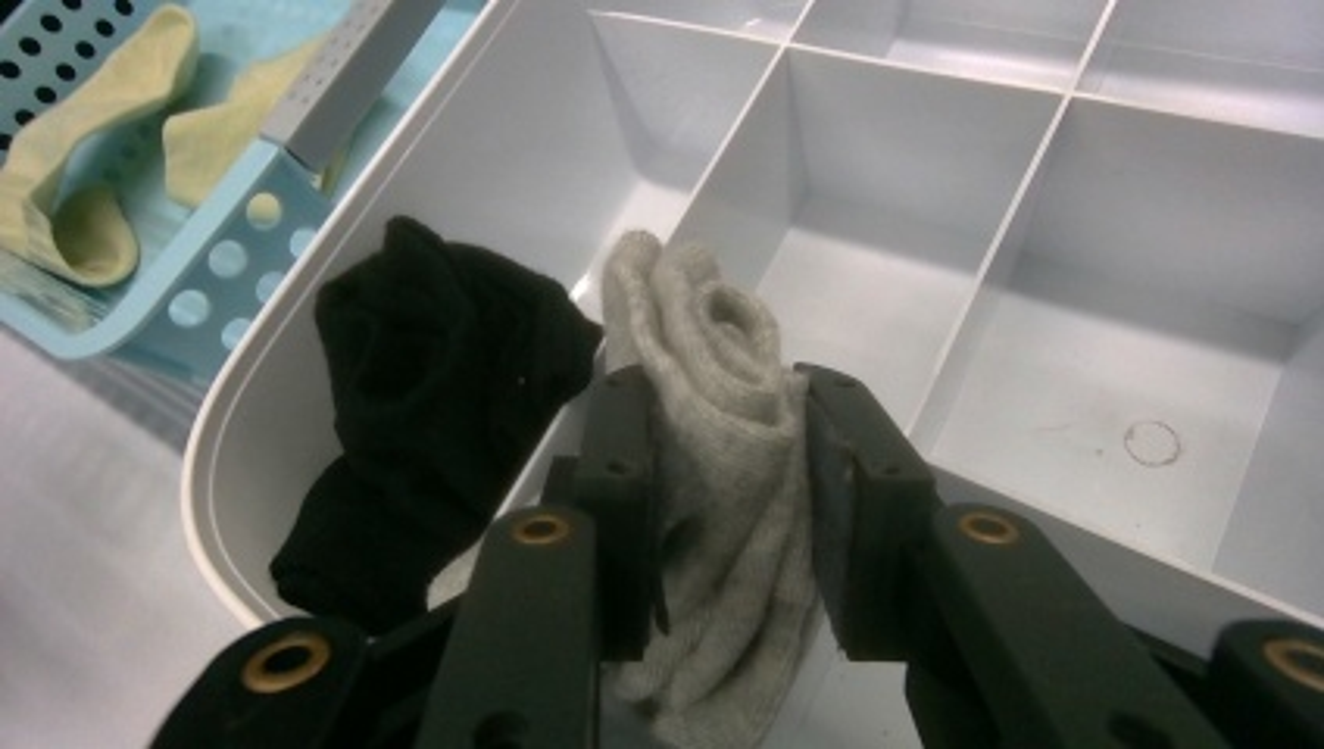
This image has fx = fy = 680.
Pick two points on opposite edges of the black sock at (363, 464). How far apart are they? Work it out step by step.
Physical size ≈ 7.5 cm
Endpoints: (279, 584), (507, 260)
Size in pixels = sqrt((507 - 279)^2 + (584 - 260)^2) = 396 px
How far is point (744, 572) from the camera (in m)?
0.09
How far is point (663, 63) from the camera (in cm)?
18.3
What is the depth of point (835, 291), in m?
0.19
